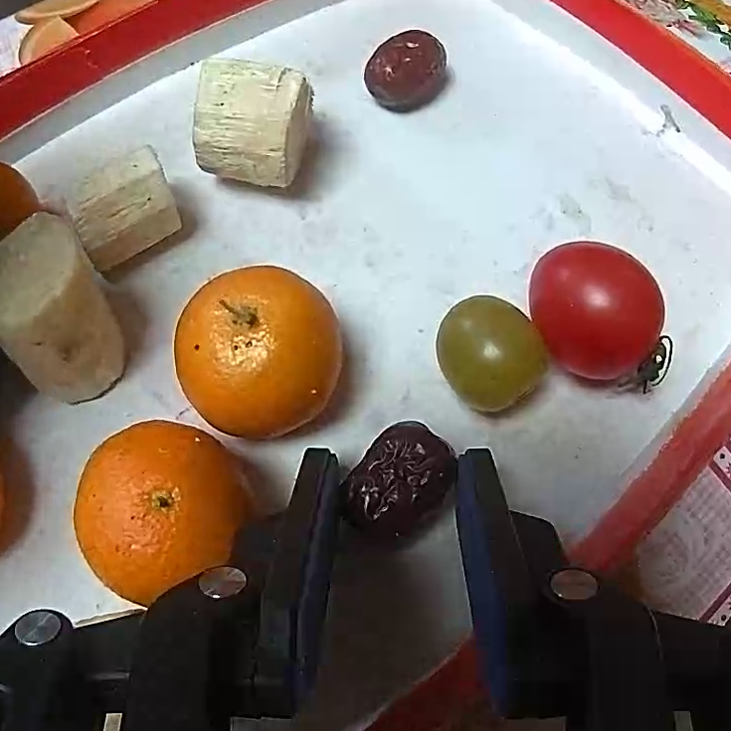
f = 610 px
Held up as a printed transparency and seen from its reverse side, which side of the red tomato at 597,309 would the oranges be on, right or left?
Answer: Right
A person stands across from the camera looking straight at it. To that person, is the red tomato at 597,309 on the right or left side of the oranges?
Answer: Left
